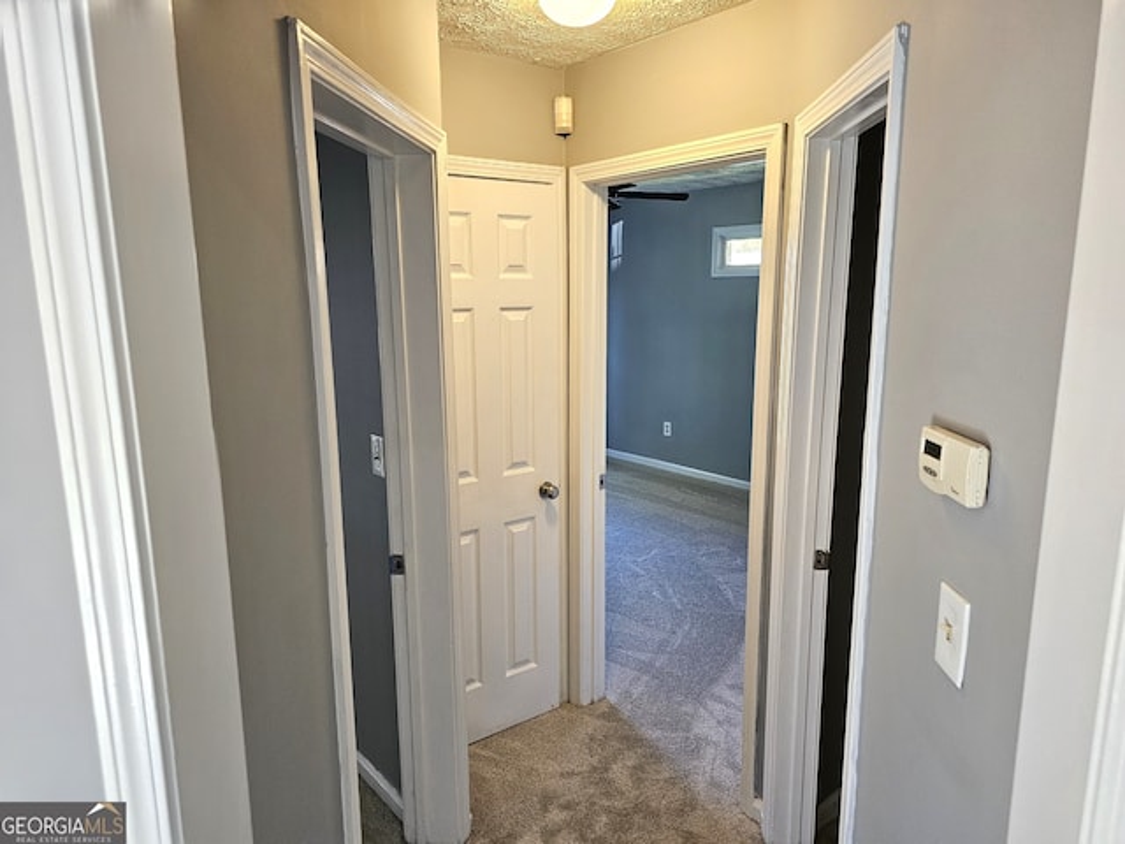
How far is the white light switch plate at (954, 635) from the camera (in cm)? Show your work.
Opposite edges: (942, 582), (960, 688)
Actual size ~ 14.3 cm
Size in the image = sqrt((960 - 942)**2 + (688 - 582)**2) = 108 px
Focal length ~ 700 px
Depth = focal length * actual size / size in the image = 700 * 14.3 / 108 = 92.7 cm
